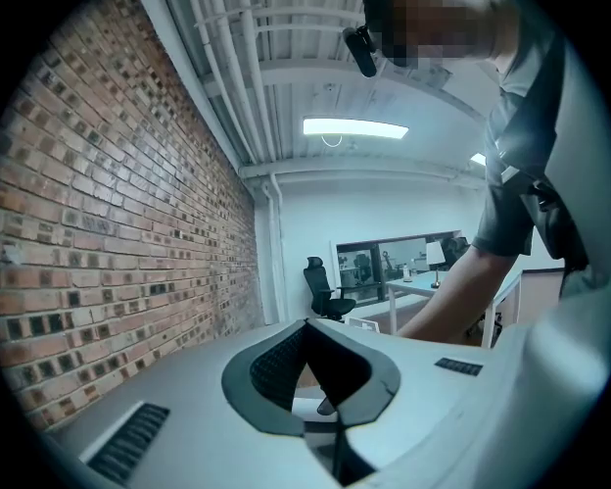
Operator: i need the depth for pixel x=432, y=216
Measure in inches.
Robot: 109.6 inches
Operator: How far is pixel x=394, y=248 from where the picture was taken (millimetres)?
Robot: 2785 millimetres
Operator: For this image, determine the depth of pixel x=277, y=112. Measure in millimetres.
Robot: 1437 millimetres
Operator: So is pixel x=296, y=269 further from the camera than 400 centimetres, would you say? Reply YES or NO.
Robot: NO
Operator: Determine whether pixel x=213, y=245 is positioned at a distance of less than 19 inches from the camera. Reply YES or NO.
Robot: NO
